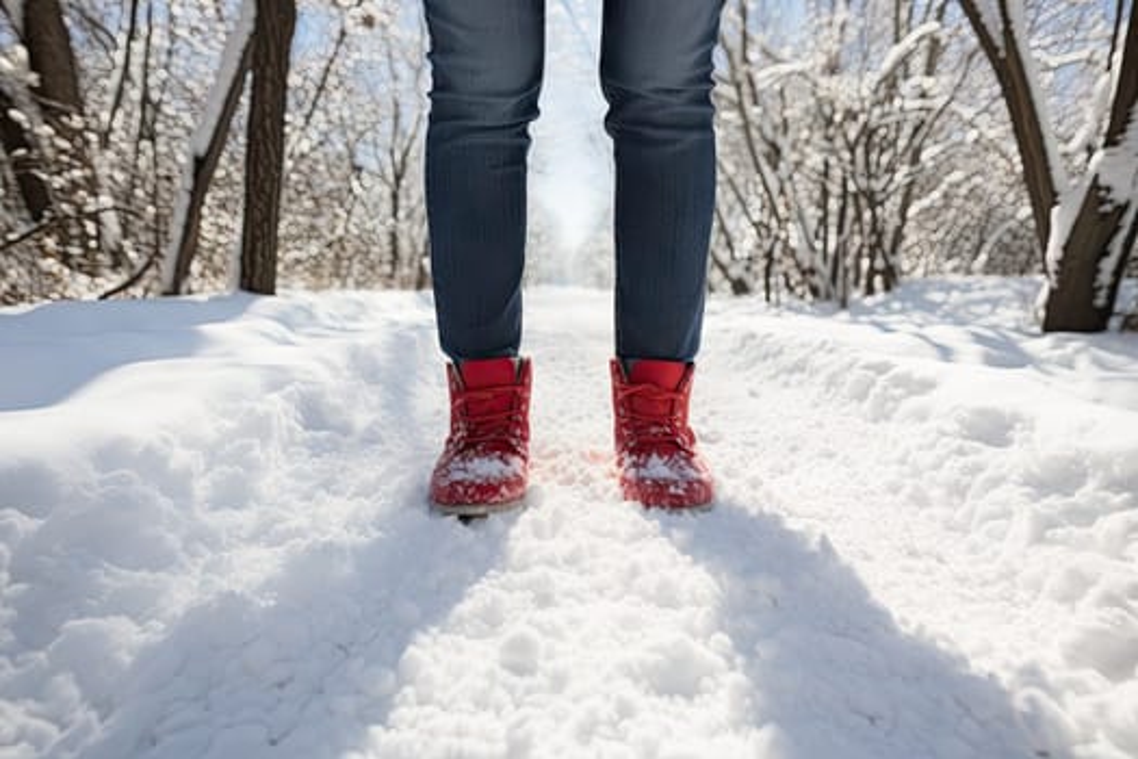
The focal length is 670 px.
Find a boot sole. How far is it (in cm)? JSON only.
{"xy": [475, 508], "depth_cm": 68.7}
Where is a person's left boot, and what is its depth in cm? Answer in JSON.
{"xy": [657, 436], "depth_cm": 77.7}
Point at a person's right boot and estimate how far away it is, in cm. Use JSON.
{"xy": [484, 439], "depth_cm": 75.8}
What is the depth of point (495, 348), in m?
0.784
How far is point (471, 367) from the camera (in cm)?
77.5
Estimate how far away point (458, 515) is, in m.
0.691
